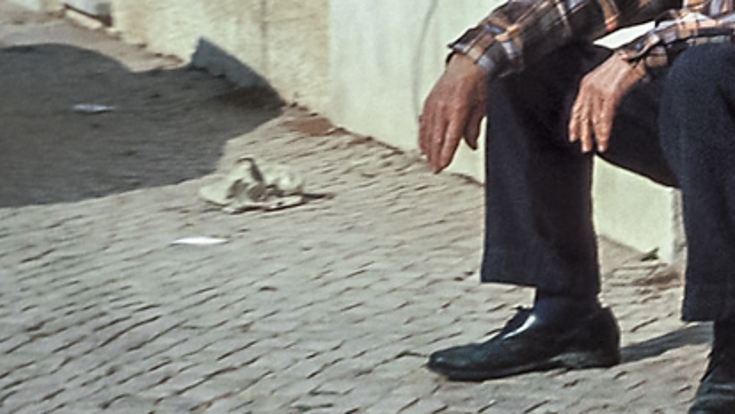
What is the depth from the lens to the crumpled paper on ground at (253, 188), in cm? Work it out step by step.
Opposite edges: (199, 192), (304, 188)
Real span parallel to the image plane ≈ 31.2 cm
Apparent span = √((304 - 199)² + (192 - 188)²) = 105 px
Focal length ≈ 2160 px
Distance from the camera = focal length × real span / apparent span = 2160 × 31.2 / 105 = 641.8 cm
